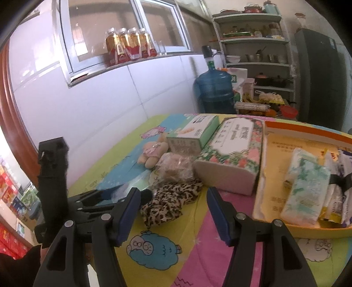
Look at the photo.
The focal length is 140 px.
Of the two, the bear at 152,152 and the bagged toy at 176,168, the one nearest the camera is the bagged toy.
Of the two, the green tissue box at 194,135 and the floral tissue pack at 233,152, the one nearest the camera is the floral tissue pack.
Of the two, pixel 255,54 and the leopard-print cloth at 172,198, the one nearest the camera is the leopard-print cloth at 172,198.
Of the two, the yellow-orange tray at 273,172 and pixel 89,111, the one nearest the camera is the yellow-orange tray at 273,172.
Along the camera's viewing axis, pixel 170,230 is 16.1 cm out.
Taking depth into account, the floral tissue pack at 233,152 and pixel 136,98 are 48.6 cm apart.
